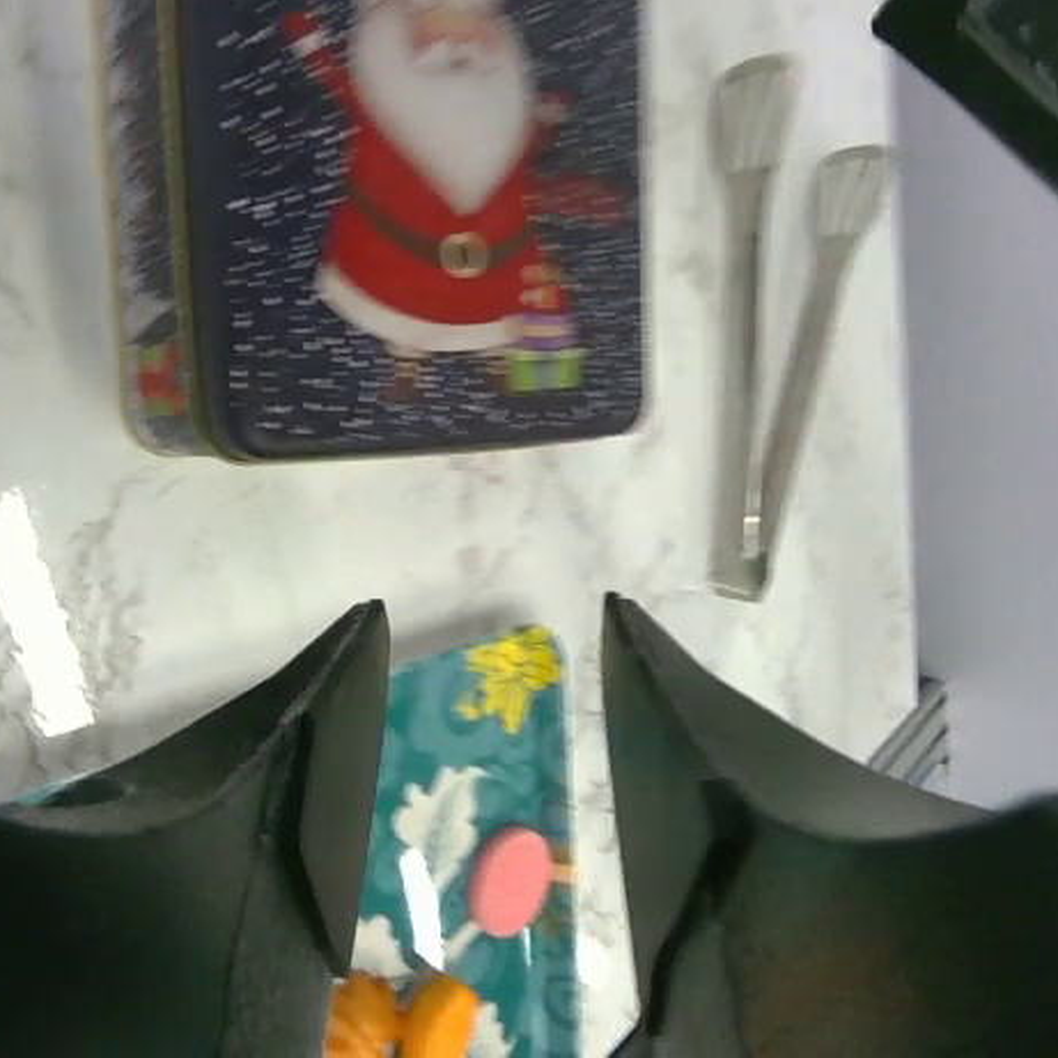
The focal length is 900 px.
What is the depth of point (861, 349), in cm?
59.2
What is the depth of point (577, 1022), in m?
0.41
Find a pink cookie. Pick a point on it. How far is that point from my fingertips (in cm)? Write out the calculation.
Where the fingertips would meet: at (489, 624), depth ≈ 14.9 cm
Pink cookie: at (510, 887), depth ≈ 37.5 cm
Ahead = object depth - fingertip depth = 37.5 - 14.9 = 22.6 cm
Right of the fingertips ≈ 0.6 cm
Down from the fingertips ≈ 13.8 cm
Distance = √(ahead² + right² + down²) = √(22.6² + 0.6² + 13.8²) = 26.5 cm
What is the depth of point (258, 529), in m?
0.29
